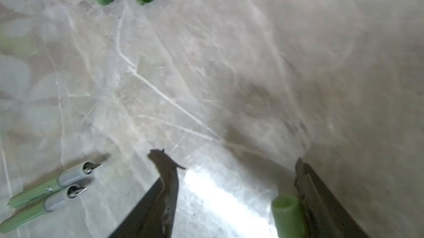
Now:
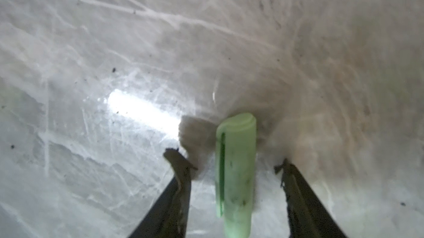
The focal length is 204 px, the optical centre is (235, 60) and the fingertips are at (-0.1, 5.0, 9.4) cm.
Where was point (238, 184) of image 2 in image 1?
out of view
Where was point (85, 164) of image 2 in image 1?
out of view
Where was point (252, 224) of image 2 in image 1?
out of view
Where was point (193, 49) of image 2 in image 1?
[251, 172]
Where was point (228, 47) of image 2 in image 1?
[277, 175]
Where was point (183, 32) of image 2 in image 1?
[244, 158]
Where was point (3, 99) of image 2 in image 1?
[129, 188]
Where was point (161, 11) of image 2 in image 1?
[230, 141]
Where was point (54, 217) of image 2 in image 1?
out of view
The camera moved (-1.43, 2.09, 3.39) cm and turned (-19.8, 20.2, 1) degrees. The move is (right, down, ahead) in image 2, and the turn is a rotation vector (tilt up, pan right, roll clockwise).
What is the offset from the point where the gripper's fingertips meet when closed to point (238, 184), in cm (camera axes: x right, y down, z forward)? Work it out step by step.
Same point in image 1: out of view, so can't triangulate
Depth by eye ≈ 8.8 cm
Right of the camera ≈ 0.1 cm
Down from the camera ≈ 5.1 cm
From the fingertips = (right, down, depth) - fingertips = (0.1, 5.1, 8.8) - (-0.1, 5.0, 9.4) = (0.2, 0.1, -0.6) cm
Would closing now pinch that exact spot? yes
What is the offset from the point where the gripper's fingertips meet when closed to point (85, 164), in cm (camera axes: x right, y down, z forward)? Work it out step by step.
Same point in image 1: out of view, so can't triangulate
Depth by eye ≈ 10.0 cm
Right of the camera ≈ -7.4 cm
Down from the camera ≈ 4.8 cm
From the fingertips = (right, down, depth) - fingertips = (-7.4, 4.8, 10.0) - (-0.1, 5.0, 9.4) = (-7.3, -0.2, 0.6) cm
Would closing now pinch that exact spot? no
